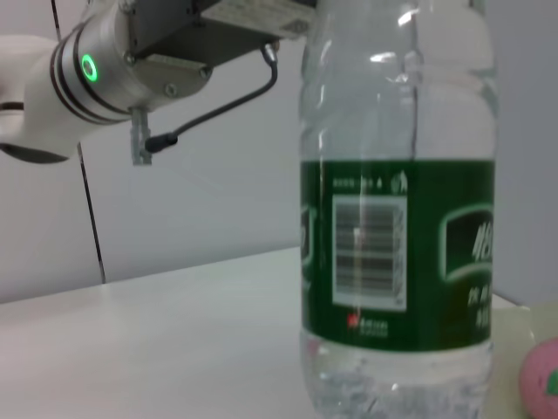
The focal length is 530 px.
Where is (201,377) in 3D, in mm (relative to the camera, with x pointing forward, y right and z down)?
(463, -72, 145)

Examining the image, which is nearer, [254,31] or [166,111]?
[254,31]

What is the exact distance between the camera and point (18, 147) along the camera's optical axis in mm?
346

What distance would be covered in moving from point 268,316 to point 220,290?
106 millimetres

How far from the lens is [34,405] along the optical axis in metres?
0.440

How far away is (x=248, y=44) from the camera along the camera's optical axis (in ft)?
0.580

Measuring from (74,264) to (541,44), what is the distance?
0.606 m

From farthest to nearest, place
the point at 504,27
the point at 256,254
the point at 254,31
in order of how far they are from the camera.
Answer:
the point at 256,254
the point at 504,27
the point at 254,31

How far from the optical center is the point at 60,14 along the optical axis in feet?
2.084

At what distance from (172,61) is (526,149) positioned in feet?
1.359

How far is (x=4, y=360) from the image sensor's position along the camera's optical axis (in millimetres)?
520

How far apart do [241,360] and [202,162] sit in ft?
1.099

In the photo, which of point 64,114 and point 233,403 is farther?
point 233,403

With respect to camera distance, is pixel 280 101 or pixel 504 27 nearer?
pixel 504 27

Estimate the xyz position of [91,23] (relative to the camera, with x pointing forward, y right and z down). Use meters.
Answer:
(0.212, -0.077, -0.075)

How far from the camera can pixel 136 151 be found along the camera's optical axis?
0.214 metres

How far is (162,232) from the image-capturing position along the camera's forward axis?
750 mm

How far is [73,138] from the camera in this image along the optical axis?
1.021ft

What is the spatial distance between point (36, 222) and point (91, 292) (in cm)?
11.5

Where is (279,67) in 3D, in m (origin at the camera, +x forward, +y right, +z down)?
(0.738, -0.008, -0.200)

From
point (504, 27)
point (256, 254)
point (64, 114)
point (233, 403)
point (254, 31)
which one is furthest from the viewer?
point (256, 254)

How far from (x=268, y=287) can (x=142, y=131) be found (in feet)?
1.499

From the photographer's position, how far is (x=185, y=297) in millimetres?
644
